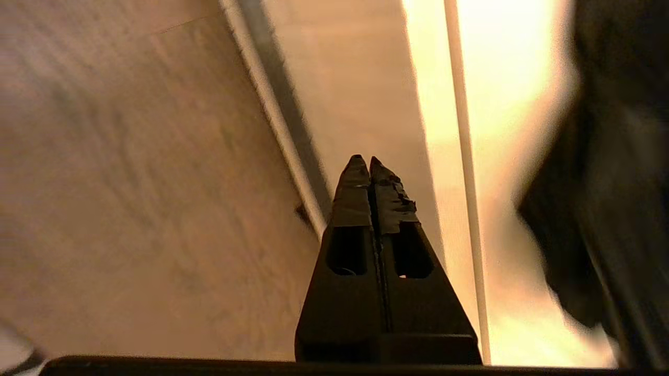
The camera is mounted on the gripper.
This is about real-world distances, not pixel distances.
Calculate the distance from point (23,195) to point (201,204). Use a full sentence. Answer: Point (23,195) and point (201,204) are 8.5 in apart.
Can you tell how far point (189,208) is from the camera? Use a full sentence. Answer: The distance from the camera to point (189,208) is 20.9 in.
For my depth test, please say which of point (185,344) and point (205,74) is the farther object. Use a full sentence. Answer: Checking point (185,344) against point (205,74), the farther from the camera turns out to be point (185,344).
